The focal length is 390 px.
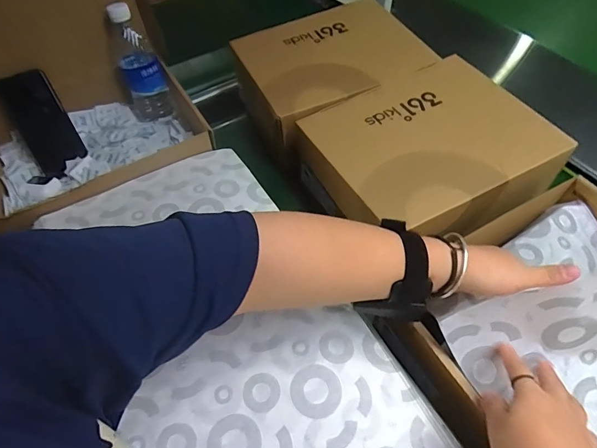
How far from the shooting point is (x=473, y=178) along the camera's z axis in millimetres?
513

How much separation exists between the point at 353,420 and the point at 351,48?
2.003ft

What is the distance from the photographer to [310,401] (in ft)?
1.217

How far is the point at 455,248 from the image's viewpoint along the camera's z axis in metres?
0.342

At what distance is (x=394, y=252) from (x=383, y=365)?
0.142 metres

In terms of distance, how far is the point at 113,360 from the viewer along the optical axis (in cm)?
22.1

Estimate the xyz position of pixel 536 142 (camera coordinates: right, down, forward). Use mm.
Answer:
(309, -106, 520)

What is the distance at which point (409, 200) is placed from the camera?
50.7 cm

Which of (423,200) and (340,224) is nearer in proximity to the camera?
(340,224)

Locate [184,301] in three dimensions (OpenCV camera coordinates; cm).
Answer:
(-7.5, 5.1, 25.8)

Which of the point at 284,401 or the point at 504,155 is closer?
the point at 284,401

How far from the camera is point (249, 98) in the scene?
2.909 feet

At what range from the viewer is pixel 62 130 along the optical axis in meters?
0.582

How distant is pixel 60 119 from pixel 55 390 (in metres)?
0.505

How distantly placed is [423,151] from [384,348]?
275 mm

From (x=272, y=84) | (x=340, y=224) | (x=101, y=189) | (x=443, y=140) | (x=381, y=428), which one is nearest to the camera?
(x=340, y=224)

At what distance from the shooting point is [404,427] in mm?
362

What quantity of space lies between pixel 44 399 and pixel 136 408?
0.203m

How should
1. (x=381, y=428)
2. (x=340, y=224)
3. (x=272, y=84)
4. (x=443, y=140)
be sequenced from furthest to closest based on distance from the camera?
(x=272, y=84) → (x=443, y=140) → (x=381, y=428) → (x=340, y=224)

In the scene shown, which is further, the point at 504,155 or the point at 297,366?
the point at 504,155

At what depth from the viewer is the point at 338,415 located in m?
0.363

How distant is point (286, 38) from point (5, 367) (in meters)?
0.658

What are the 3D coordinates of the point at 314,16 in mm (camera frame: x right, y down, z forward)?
(29, -377, 717)
